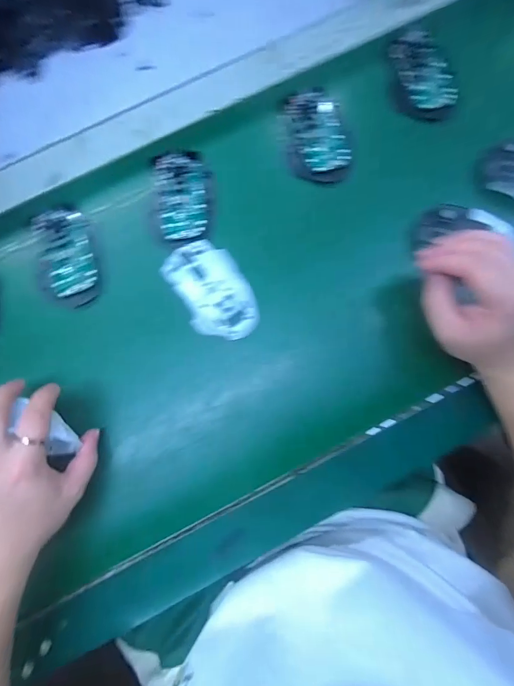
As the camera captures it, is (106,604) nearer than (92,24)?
Yes

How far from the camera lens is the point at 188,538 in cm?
36.4

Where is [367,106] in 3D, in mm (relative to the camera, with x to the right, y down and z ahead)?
(130, -279, 428)

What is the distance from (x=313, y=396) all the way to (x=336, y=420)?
3.4 centimetres

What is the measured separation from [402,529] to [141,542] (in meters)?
0.285

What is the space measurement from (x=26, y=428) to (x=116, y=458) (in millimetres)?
102

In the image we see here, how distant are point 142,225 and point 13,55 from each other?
0.275m

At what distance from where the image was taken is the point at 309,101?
0.409 meters

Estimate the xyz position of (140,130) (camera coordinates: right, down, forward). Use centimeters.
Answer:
(-13.8, -25.2, 43.2)

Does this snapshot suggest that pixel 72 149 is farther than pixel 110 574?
Yes

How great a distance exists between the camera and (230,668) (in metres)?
0.270

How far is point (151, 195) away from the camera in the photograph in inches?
16.07

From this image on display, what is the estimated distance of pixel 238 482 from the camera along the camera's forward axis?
37.1cm

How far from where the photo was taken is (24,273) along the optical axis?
15.51 inches

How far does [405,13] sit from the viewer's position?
450mm

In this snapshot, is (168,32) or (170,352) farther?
(168,32)

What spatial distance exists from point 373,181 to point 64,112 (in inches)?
14.98

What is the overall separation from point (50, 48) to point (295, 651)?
678mm

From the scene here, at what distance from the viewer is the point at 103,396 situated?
1.257 ft

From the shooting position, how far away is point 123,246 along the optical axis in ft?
1.320

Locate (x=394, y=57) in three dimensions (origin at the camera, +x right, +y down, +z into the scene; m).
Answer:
(0.160, -0.332, 0.423)
